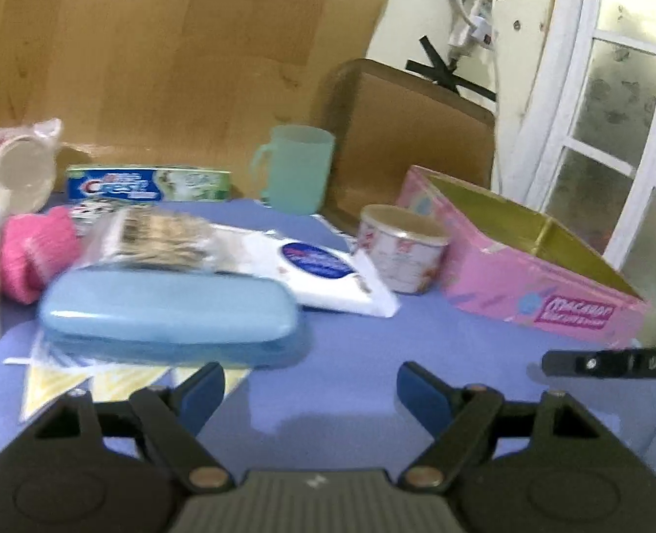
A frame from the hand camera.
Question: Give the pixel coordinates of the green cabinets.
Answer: I can't tell, because I don't see any green cabinets.

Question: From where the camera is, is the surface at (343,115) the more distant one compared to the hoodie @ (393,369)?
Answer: I can't tell, because I don't see any hoodie.

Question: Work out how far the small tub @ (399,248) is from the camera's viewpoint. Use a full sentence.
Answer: Relative to the camera, the small tub @ (399,248) sits at a depth of 29.4 centimeters.

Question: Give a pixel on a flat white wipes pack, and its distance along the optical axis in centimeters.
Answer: (317,268), 26.0 centimeters

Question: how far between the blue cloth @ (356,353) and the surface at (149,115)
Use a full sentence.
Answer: The blue cloth @ (356,353) and the surface at (149,115) sit about 39.5 centimeters from each other.

